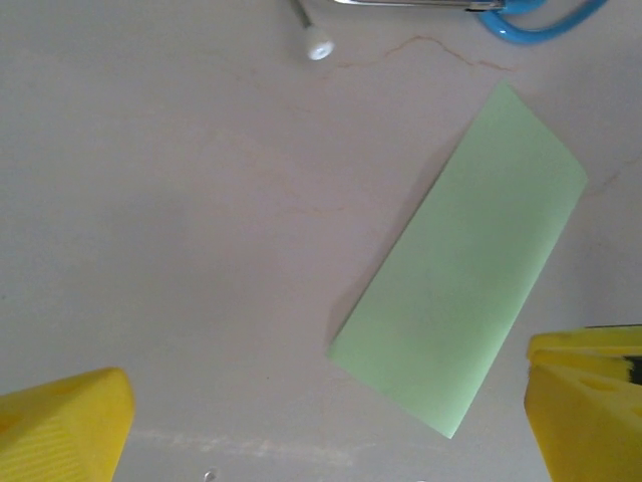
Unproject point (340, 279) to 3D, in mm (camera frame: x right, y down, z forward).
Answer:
(10, 20, 203)

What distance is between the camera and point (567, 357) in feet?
0.499

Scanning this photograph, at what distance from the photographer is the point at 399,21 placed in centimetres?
20.8

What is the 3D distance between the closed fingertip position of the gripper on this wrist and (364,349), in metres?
0.122

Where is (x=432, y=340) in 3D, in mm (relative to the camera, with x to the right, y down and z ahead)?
(65, 59, 229)

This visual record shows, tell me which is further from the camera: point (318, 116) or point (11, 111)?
point (318, 116)

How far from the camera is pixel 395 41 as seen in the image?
208 millimetres

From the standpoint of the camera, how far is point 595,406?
0.071m

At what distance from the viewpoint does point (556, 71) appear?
256 millimetres

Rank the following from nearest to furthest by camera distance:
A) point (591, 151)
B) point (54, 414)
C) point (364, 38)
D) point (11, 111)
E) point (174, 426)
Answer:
point (54, 414) → point (11, 111) → point (174, 426) → point (364, 38) → point (591, 151)

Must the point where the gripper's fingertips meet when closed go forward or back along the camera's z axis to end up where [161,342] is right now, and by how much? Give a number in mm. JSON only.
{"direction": "forward", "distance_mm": 77}

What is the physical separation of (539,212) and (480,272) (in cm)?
6.2

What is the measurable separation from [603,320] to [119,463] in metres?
0.324

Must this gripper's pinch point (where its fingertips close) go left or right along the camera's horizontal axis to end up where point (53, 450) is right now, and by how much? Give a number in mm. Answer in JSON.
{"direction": "left", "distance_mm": 49}

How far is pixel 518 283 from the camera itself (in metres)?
0.254

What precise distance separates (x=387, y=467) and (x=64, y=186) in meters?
0.216

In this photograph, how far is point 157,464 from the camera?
0.174m

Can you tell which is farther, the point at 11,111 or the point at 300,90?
the point at 300,90

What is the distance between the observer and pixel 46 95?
5.90 inches

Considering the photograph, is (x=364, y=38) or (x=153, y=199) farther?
(x=364, y=38)

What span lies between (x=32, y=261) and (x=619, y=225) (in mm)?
364

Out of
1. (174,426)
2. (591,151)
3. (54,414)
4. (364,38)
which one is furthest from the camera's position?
(591,151)

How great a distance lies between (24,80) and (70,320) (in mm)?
93

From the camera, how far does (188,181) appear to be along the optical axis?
6.75 inches

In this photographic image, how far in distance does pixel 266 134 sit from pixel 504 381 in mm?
214

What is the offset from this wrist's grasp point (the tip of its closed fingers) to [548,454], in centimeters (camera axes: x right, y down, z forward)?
(4.8, 1.2, -0.8)

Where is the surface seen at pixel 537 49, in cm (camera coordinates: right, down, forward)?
(13.7, -12.1, 24.9)
